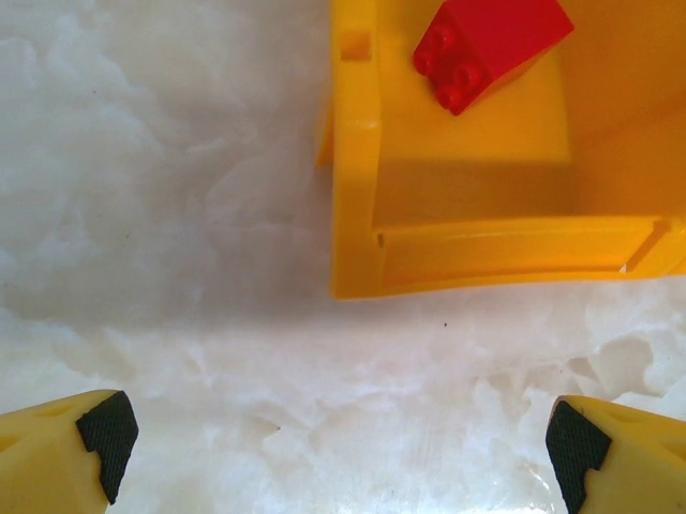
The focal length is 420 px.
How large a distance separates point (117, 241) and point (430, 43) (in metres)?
0.14

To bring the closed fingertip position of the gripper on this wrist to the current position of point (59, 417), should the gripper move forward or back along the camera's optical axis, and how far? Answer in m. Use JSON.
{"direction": "back", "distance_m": 0.017}

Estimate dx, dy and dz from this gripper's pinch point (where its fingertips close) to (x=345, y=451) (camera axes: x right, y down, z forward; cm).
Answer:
(0.3, 3.9, 6.7)

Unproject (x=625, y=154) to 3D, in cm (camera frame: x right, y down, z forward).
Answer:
(10.7, -3.9, 15.4)

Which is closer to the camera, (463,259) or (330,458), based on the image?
(463,259)

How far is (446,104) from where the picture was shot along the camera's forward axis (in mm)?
165

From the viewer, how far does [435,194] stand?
0.554 feet

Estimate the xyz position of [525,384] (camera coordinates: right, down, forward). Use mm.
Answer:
(78, 51, 172)

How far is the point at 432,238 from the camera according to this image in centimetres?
12.1

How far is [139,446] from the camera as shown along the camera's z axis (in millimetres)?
151

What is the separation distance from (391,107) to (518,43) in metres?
0.05

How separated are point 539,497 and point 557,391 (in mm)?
43

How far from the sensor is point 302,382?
6.31 inches

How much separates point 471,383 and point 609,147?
4.22 inches

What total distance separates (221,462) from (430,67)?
0.17 metres

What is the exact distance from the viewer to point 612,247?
13.7 cm

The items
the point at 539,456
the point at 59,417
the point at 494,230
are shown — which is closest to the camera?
the point at 59,417

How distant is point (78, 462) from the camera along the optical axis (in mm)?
77

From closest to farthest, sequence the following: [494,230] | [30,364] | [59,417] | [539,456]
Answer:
[59,417], [494,230], [30,364], [539,456]

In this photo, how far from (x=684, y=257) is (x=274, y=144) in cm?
15.1

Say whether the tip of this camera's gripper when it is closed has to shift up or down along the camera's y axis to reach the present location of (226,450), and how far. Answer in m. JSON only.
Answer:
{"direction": "down", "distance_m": 0.036}

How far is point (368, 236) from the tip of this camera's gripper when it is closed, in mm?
45

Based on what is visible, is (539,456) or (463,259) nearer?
(463,259)

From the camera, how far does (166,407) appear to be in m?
0.15

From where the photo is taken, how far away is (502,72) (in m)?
0.14

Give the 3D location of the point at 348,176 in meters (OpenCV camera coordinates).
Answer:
(0.003, -0.020, 0.098)
